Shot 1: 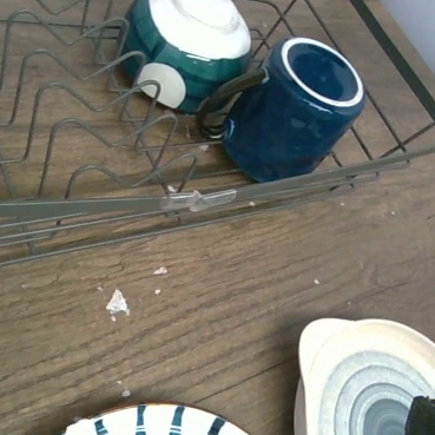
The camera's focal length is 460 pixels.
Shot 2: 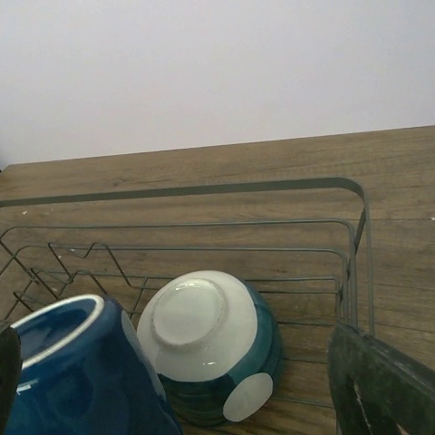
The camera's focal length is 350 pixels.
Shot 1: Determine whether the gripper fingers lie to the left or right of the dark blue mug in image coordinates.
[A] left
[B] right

[A]

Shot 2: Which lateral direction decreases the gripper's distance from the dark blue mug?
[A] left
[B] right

[A]

